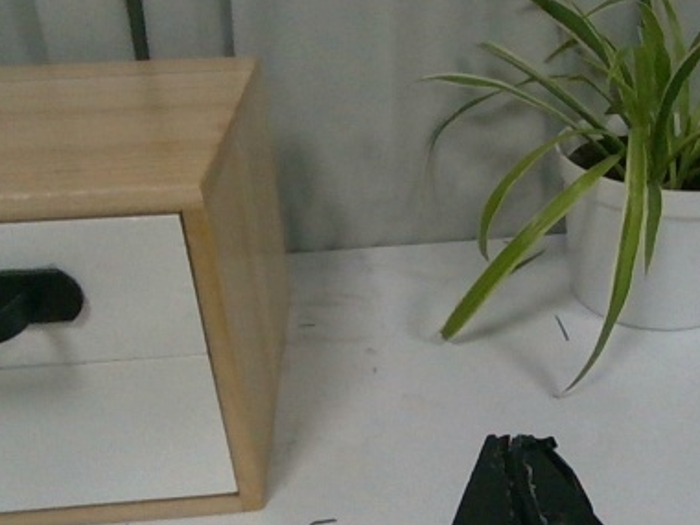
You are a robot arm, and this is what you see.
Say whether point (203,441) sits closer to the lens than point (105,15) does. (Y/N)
Y
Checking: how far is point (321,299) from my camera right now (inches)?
approx. 25.7 inches
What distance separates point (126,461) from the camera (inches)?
approx. 16.5 inches
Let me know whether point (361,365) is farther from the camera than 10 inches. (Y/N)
Y
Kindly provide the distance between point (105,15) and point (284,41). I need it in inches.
approx. 5.5 inches
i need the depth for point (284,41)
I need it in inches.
approx. 24.3 inches
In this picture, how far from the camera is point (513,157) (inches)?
approx. 26.4 inches
